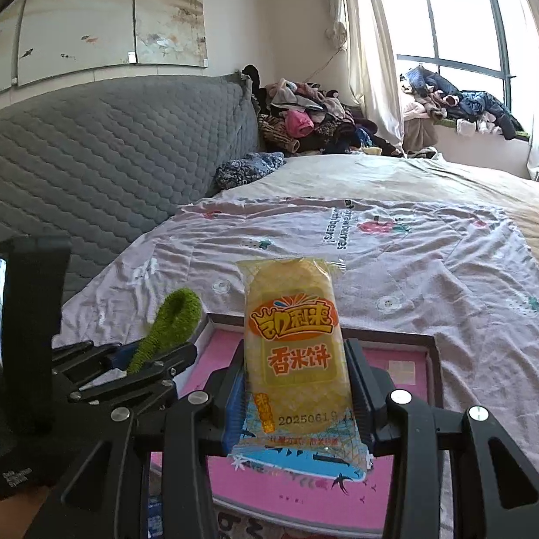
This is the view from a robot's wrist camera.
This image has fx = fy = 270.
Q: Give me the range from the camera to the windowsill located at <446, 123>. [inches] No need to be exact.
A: 75 inches
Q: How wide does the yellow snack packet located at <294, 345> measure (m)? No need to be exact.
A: 0.04 metres
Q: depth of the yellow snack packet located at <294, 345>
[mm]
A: 99 millimetres
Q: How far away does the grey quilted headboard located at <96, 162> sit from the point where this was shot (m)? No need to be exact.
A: 0.56 metres
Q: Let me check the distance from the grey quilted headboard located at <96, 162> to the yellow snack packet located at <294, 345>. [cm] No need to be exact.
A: 83 centimetres
